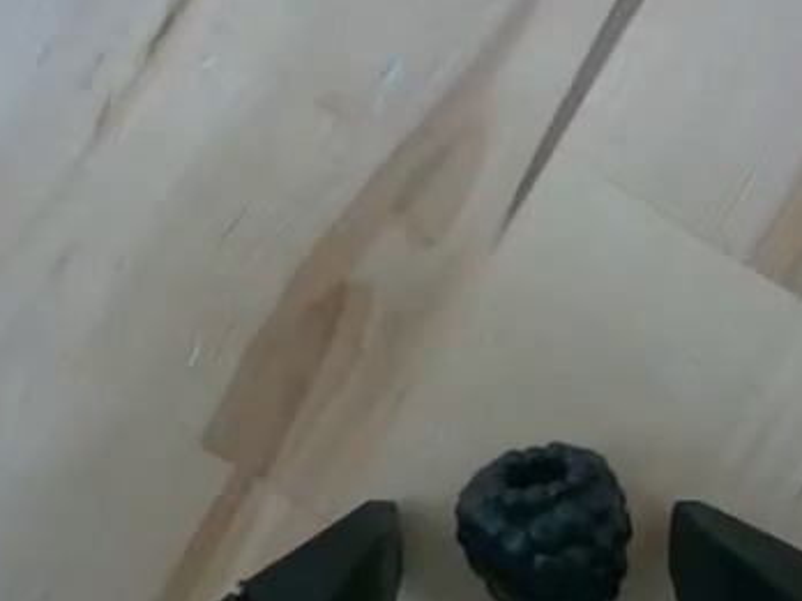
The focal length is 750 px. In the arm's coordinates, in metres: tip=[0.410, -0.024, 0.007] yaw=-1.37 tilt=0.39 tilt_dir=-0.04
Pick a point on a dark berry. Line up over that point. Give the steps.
Dark berry: pixel (540, 507)
Going straight down, the gripper lands at: (536, 531)
Offset right in the picture ≈ -0.002 m
Offset up in the picture ≈ 0.005 m
Picture right, in the arm's axes = (cos(yaw), sin(yaw)) = (cos(-1.37), sin(-1.37)) = (0.199, -0.980)
Picture up, in the arm's axes = (-sin(yaw), cos(yaw)) = (0.980, 0.199)
Move = offset right × picture right + offset up × picture up = -0.002 × (0.199, -0.980) + 0.005 × (0.980, 0.199) = (0.005, 0.003) m
Target = tip + move = (0.410, -0.024) + (0.005, 0.003) = (0.415, -0.021) m
Distance to move = √(0.005² + 0.003²) = 0.006 m
Lined up before moving (within 0.02 m)? 0.006 < 0.02, so yes
